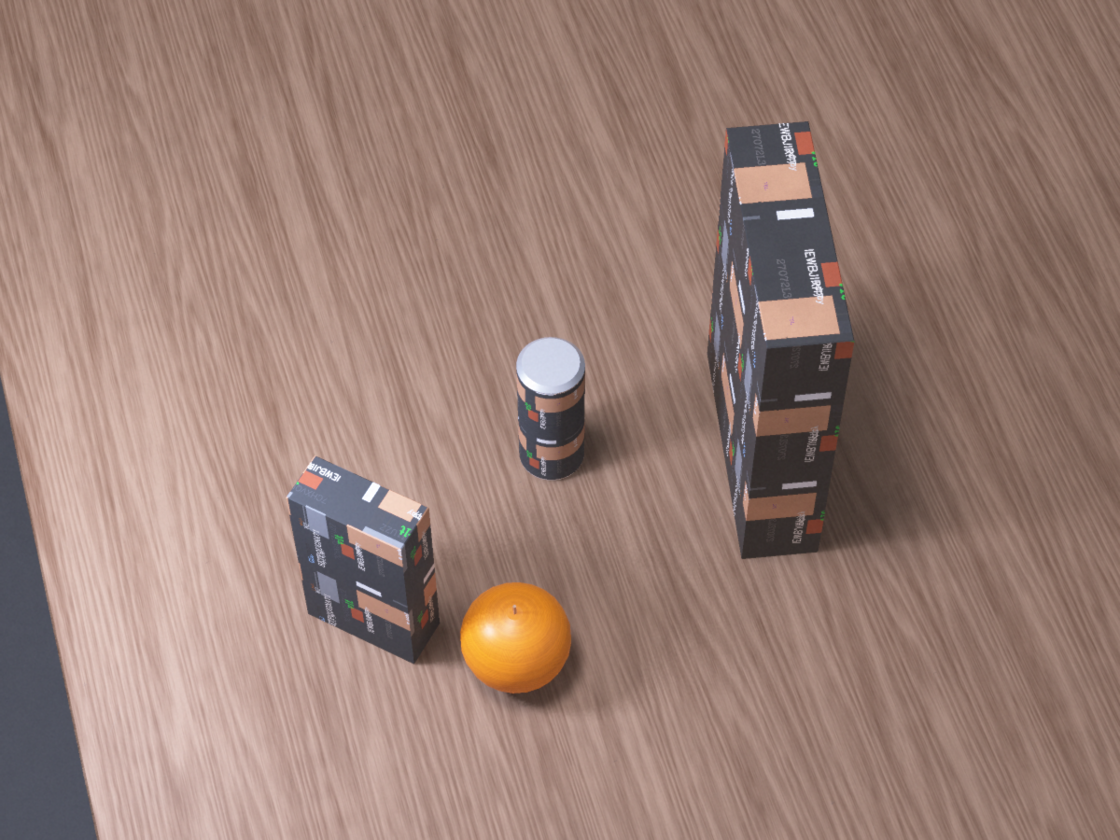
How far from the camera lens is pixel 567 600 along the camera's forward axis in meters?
1.893

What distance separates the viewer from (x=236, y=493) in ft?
6.393

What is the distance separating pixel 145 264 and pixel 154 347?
89mm

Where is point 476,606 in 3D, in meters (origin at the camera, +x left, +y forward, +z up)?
(0.063, 1.816, -0.140)

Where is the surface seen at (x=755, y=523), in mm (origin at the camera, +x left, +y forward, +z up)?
(-152, 1867, -80)

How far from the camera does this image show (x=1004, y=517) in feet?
6.345

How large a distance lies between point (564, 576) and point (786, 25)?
61.8cm

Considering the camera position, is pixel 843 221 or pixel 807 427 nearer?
pixel 807 427

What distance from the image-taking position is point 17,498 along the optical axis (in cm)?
305.7

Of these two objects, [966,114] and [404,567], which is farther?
[966,114]

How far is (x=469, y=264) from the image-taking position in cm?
207.4

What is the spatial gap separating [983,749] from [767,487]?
257 millimetres

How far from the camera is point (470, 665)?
71.54 inches

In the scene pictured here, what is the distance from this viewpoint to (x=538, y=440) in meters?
1.903

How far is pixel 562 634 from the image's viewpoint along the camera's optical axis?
1.810 m

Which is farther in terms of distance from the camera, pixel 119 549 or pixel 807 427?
pixel 119 549

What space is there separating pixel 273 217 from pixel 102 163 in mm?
168
